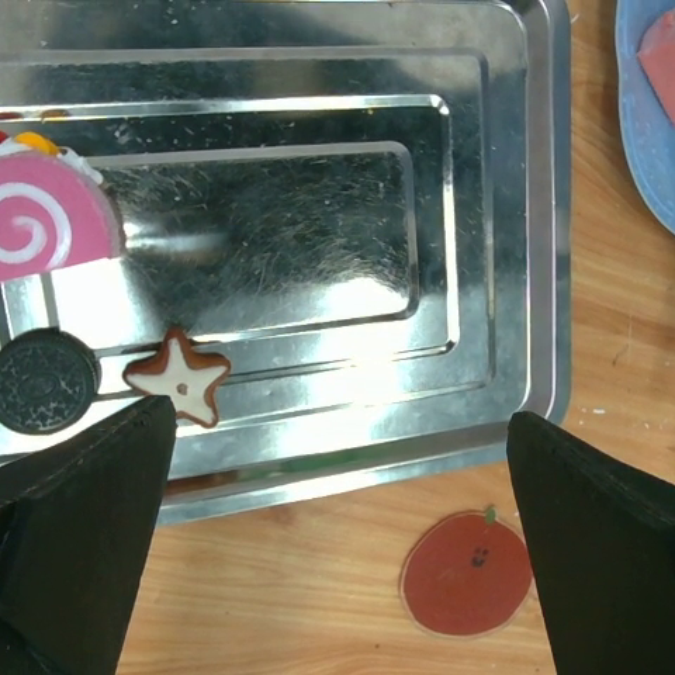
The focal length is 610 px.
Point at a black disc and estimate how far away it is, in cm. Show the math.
Pixel: (44, 369)
Edge pixels: (1, 422), (80, 343)
Apparent size = √((80 − 1)² + (422 − 343)²) = 112 px
True size ≈ 4.8 cm
Depth = focal length × true size / apparent size = 610 × 4.8 / 112 = 26.1 cm
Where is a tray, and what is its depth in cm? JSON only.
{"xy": [321, 141], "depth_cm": 29.2}
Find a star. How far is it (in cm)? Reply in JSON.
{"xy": [180, 373], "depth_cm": 28.3}
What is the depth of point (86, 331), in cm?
28.0
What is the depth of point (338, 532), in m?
0.333
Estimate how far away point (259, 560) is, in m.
0.323
